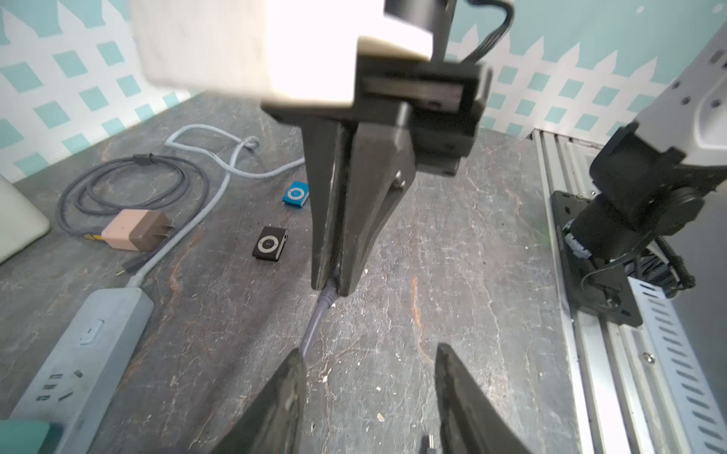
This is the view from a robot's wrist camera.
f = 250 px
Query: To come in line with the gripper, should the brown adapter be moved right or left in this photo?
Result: Right
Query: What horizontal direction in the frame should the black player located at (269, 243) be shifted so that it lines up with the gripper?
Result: Right
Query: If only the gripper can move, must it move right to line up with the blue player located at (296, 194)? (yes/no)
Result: No
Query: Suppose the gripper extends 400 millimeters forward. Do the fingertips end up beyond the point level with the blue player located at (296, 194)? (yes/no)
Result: Yes
